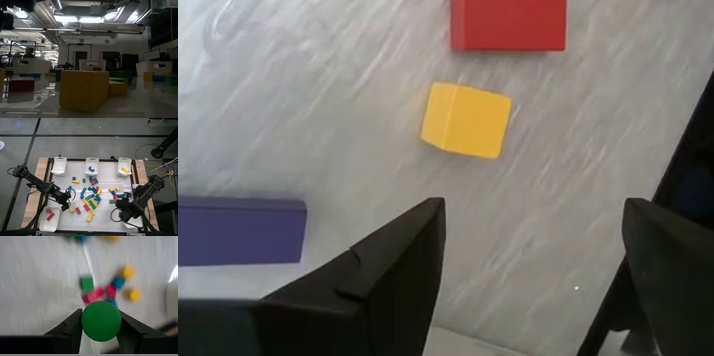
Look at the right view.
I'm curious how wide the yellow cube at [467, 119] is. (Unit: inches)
1.6 in

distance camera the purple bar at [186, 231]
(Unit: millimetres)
162 mm

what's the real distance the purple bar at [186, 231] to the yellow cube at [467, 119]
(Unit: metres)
0.119 m

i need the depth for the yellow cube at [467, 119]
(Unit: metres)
0.190 m

